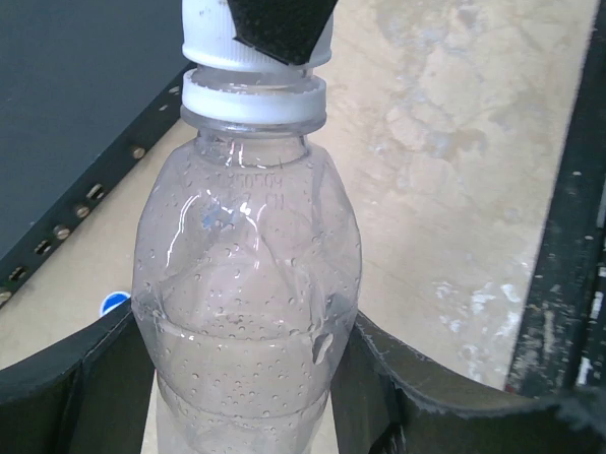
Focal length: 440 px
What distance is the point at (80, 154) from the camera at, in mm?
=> 343 millimetres
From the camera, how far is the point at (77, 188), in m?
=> 0.342 metres
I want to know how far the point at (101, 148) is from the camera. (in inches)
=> 13.5 inches
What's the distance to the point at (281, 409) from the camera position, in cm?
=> 10.7 centimetres
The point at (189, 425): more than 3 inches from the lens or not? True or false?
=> True
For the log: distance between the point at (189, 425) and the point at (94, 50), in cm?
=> 37.3 centimetres
